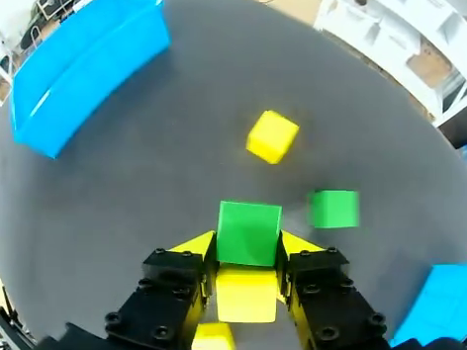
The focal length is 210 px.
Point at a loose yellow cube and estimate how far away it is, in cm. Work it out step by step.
Position in the image: (273, 134)
Endpoints: (253, 126), (289, 147)
Span in the image = √((289 - 253)² + (147 - 126)²) = 42 px
Actual span ≈ 3.4 cm
Distance from the camera = focal length × actual span / span in the image = 210 × 3.4 / 42 = 17.0 cm
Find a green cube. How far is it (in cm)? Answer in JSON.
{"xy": [248, 229], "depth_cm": 10.2}
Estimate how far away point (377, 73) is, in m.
0.237
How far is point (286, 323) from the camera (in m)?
0.141
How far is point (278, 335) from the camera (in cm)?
13.7
